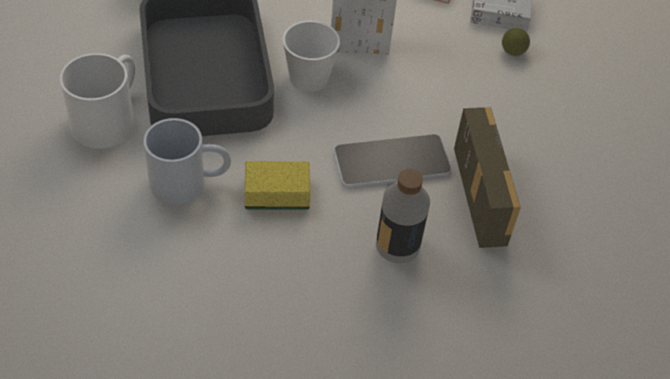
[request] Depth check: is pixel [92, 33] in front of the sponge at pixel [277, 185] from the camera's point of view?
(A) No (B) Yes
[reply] (A) No
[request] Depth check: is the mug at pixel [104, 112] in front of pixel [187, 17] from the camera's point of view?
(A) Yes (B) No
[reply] (A) Yes
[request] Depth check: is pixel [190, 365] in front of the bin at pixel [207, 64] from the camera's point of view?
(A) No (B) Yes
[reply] (B) Yes
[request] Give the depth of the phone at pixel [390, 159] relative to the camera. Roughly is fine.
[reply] 5 ft
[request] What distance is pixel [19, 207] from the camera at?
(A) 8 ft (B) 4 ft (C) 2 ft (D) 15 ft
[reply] (B) 4 ft
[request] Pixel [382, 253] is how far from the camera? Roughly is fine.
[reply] 4 ft
